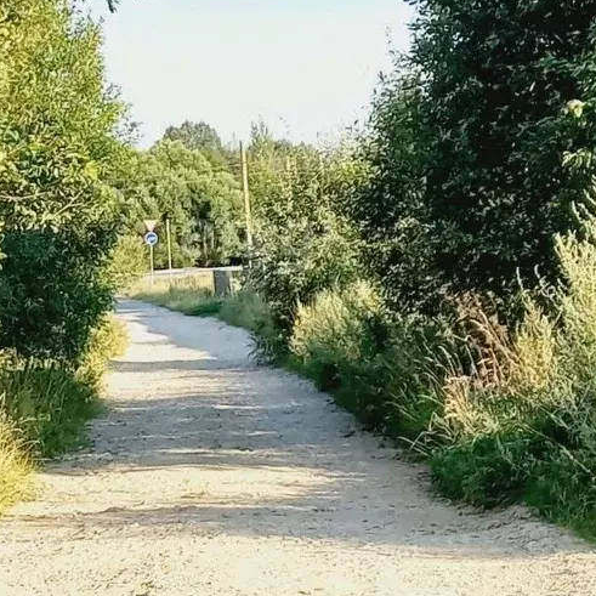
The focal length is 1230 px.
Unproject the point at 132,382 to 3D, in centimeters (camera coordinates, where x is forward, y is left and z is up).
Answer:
(2422, 325, -167)

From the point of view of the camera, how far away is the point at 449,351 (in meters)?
14.0

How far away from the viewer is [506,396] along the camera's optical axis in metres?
11.4

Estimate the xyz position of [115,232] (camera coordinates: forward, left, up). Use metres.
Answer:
(17.51, 2.61, 0.94)

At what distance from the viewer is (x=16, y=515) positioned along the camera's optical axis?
34.4 ft

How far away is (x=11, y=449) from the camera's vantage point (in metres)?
12.1

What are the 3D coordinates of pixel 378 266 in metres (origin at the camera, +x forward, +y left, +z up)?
(16.28, -1.06, 0.42)

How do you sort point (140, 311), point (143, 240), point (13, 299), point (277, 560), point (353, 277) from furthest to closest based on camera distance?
point (143, 240), point (140, 311), point (353, 277), point (13, 299), point (277, 560)

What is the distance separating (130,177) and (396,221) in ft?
18.8

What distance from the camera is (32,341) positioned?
51.5 ft

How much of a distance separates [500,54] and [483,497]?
14.9 feet

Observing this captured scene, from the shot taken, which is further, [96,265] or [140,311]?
[140,311]

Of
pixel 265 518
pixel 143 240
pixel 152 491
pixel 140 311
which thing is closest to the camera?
pixel 265 518

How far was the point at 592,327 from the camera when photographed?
379 inches

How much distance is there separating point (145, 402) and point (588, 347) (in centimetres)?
1207

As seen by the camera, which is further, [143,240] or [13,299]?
[143,240]

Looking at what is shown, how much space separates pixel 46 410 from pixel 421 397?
495 cm

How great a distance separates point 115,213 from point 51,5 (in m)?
6.79

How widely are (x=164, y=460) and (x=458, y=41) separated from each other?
5674 millimetres

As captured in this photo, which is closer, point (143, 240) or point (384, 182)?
point (384, 182)

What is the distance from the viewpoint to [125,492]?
11714 millimetres

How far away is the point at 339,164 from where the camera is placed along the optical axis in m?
25.6

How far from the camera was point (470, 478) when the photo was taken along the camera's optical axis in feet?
33.7
